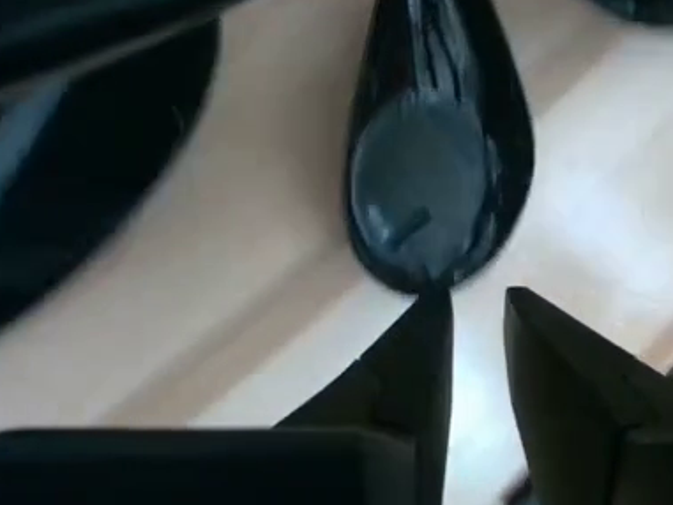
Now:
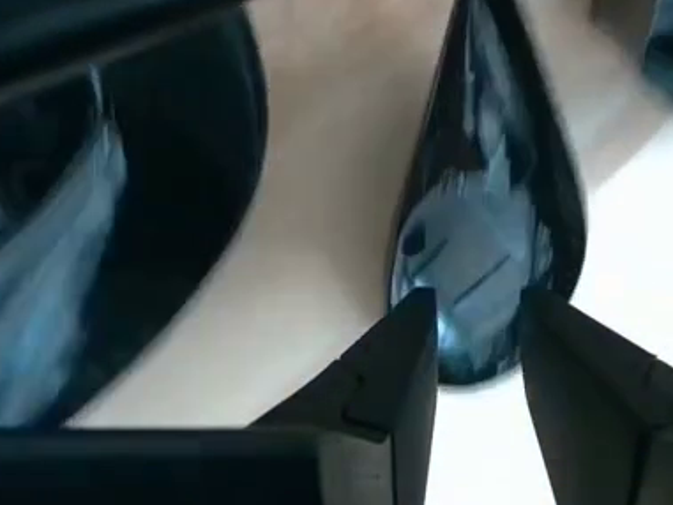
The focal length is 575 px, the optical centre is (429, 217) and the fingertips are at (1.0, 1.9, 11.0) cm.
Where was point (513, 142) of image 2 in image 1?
[460, 67]
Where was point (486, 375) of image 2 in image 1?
[443, 284]
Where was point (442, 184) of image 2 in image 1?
[395, 108]
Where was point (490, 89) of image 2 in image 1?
[436, 18]
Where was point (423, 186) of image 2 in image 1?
[373, 106]
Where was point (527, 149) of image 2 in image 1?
[474, 74]
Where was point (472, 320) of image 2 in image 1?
[428, 235]
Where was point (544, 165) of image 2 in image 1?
[493, 91]
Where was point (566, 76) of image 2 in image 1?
out of view
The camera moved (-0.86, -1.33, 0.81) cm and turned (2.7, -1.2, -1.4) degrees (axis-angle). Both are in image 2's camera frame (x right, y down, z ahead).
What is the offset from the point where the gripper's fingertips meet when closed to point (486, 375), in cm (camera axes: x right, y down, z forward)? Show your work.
Match in image 1: (443, 284)
Lens distortion: small
Without the rotation = (443, 284) rotated by (-2.7, 1.2, 1.4) degrees = (453, 312)
Disparity in y = 312 - 375 = -63 px
Pixels from centre = 312 - 217 = 95 px
Depth = (focal length × move down - pixels from centre × move ahead) / disparity = (575 × (-1.33) - 95 × 0.81) / (-63) = (-764.75 - 76.95) / (-63) = -841.7 / (-63) = 13.4 cm
Right of the camera = (x - centre x) × depth / focal length = (486 - 429) × 13.4 / 575 = 1.3 cm
Down from the camera = (y - centre y) × depth / focal length = (375 - 217) × 13.4 / 575 = 3.7 cm
From the fingertips = (right, down, depth) - fingertips = (1.3, 3.7, 13.4) - (1.0, 1.9, 11.0) = (0.3, 1.8, 2.4) cm
If I closed now, would that point be between the fingertips? no
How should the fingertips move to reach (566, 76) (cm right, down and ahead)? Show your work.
Match in image 1: out of view, so can't triangulate
Depth ≈ 13.3 cm
Right of the camera = (x - centre x) × depth / focal length = (566 - 429) × 13.3 / 575 = 3.2 cm
Down from the camera = (y - centre y) × depth / focal length = (76 - 217) × 13.3 / 575 = -3.3 cm
From the fingertips = (right, down, depth) - fingertips = (3.2, -3.3, 13.3) - (1.0, 1.9, 11.0) = (2.2, -5.2, 2.3) cm
If I closed now, would that point be between the fingertips? no
